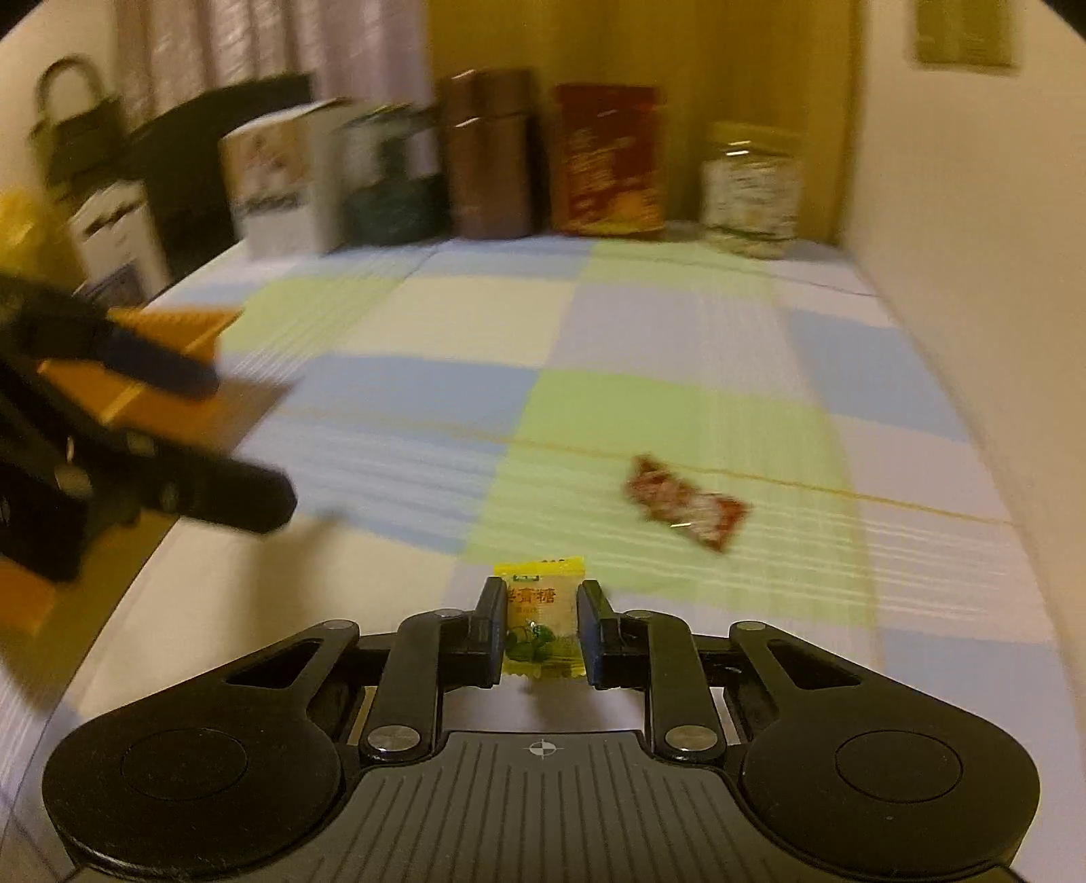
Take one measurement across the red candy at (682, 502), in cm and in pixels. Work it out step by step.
Real span ≈ 5.1 cm
Edge pixels: (630, 477), (735, 529)
Span in pixels = √((735 − 630)² + (529 − 477)²) = 117 px
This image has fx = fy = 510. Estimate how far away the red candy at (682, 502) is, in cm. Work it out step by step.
Distance = focal length × real span / span in pixels = 510 × 5.1 / 117 = 22.2 cm
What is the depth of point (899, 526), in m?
0.201
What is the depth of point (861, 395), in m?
0.280
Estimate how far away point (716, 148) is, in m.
0.420
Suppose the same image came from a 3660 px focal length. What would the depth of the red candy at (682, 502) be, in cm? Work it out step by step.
Distance = focal length × real span / span in pixels = 3660 × 5.1 / 117 = 159.5 cm
